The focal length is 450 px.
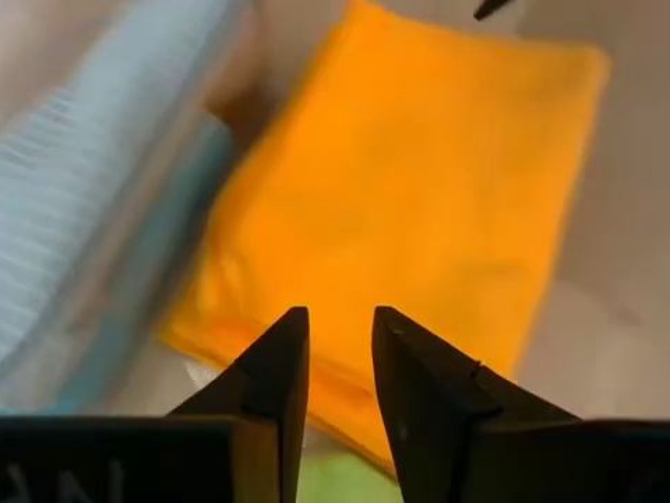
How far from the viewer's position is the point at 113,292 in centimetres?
16.4

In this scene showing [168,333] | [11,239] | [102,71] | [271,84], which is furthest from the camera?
[271,84]

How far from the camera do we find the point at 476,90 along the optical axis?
0.237 metres

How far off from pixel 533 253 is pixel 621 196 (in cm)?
7.7

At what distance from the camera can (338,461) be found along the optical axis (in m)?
0.189

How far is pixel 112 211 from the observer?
15.0cm

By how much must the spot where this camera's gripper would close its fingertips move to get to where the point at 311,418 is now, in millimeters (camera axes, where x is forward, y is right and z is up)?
(80, -11, -50)

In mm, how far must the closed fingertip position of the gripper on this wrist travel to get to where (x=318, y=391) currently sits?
86

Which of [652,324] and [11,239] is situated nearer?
[11,239]

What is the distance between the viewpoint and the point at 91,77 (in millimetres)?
178

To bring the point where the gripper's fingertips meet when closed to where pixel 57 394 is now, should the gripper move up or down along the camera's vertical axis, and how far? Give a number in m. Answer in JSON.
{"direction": "down", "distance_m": 0.032}

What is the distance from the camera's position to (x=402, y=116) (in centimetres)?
23.4

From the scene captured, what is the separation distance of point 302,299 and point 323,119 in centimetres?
9.5

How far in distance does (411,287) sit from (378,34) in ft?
0.458

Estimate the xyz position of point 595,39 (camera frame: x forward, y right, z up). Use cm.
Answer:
(28.9, 15.8, 12.9)

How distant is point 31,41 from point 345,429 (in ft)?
0.992

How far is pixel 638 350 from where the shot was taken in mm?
212

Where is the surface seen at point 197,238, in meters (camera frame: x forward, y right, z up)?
(0.219, -0.068, 0.007)

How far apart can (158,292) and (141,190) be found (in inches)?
2.24

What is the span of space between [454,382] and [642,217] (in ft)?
0.732

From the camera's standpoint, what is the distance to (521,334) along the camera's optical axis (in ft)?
0.636

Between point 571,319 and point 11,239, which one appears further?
point 571,319

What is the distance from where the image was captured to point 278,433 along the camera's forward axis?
0.190 ft

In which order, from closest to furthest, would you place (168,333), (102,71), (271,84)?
(102,71) < (168,333) < (271,84)

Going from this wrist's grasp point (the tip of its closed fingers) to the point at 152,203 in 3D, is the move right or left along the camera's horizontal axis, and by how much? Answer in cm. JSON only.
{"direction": "left", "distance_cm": 7.2}

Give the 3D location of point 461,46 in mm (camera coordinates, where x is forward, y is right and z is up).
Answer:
(242, 65, 107)
